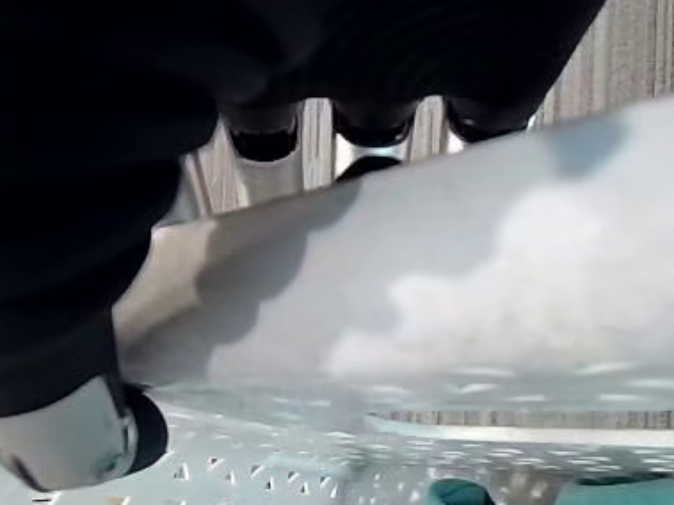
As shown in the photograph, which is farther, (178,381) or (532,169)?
(178,381)

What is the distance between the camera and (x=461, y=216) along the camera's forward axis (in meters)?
0.061

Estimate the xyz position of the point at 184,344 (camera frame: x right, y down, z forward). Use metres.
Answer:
(-0.024, 0.015, 0.084)

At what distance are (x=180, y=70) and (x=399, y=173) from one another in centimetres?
2.9

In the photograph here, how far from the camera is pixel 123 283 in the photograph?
63 millimetres

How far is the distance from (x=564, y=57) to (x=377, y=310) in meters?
0.042

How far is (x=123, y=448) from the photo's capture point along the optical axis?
82 mm

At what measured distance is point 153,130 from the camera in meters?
0.050

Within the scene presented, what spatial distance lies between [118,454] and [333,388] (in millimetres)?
35

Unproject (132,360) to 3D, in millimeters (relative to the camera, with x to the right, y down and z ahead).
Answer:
(-35, 18, 90)

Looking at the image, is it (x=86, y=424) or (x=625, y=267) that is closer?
(x=625, y=267)

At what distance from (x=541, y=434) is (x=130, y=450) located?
0.342 feet

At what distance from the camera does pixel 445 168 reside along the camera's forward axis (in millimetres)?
64

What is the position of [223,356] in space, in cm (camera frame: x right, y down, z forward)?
(-1.7, 1.6, 8.1)

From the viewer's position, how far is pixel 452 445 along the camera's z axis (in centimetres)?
16.2

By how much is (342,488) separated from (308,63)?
210 mm

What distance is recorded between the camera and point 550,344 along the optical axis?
0.190ft

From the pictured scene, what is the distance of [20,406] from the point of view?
0.064 metres

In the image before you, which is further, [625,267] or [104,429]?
[104,429]

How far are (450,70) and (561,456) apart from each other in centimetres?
13.1

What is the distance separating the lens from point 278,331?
2.91 inches
